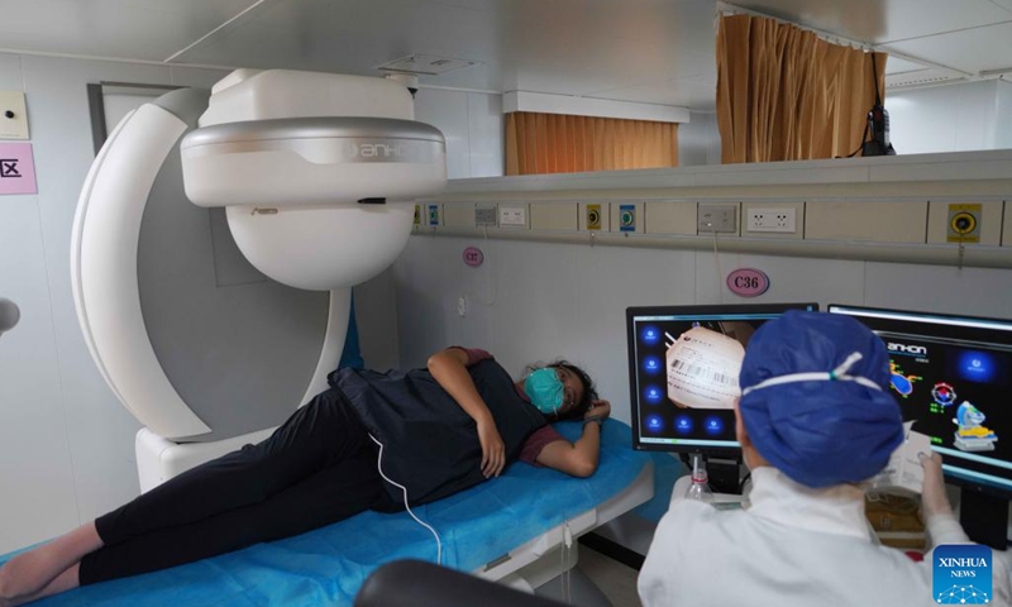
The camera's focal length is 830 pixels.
1. What's nearer the camera in this picture, the blue surgical cap near (x=820, y=404) or the computer monitor near (x=684, y=382)?
a. the blue surgical cap b. the computer monitor
a
2. How wide should I open the fingers to get around the blue surgical cap near (x=820, y=404)?
a. 218 cm b. 23 cm c. 48 cm d. 102 cm
b
